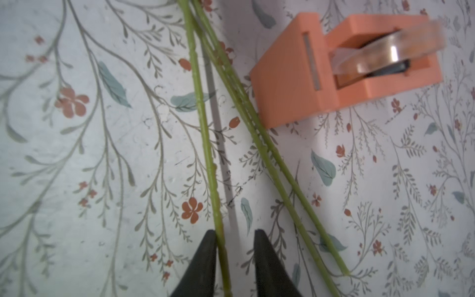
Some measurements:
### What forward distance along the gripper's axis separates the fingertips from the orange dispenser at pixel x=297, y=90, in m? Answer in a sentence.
Moving straight along its axis, the tool tip reaches the level of the orange dispenser at pixel x=297, y=90 after 0.025 meters.

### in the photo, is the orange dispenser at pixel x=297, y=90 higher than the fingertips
Yes.

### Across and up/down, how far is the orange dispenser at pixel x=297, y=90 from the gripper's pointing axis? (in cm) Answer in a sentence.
It's 3.1 centimeters to the right and 7.4 centimeters up in the gripper's frame.

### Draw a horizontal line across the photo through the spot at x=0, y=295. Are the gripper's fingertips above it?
Yes.

